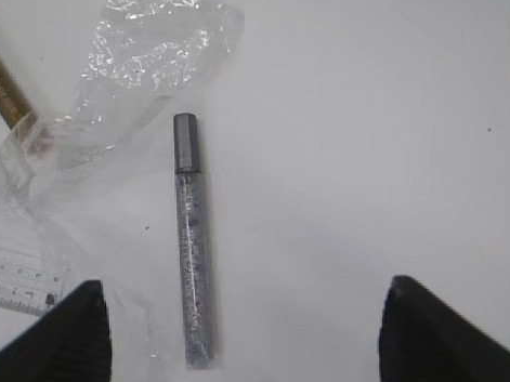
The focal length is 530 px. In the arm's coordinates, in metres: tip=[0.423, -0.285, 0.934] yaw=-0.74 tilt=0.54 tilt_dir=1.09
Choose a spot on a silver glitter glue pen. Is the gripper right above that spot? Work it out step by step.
Silver glitter glue pen: at (193, 240)
Going straight down, the gripper lands at: (282, 257)
Error right in the image ≈ -0.045 m
Error up in the image ≈ 0.009 m
Image right, in the arm's axes = (cos(yaw), sin(yaw)) = (cos(-0.74), sin(-0.74)) = (0.738, -0.674)
Image up, in the arm's axes = (-sin(yaw), cos(yaw)) = (0.674, 0.738)
Move = error right × image right + error up × image up = -0.045 × (0.738, -0.674) + 0.009 × (0.674, 0.738) = (-0.027, 0.037) m
New position = tip + move = (0.423, -0.285) + (-0.027, 0.037) = (0.396, -0.248) m
Length of the move = √((-0.027)² + 0.037²) = 0.046 m
Lined up (within 0.02 m)? 0.046 ≥ 0.02, so no
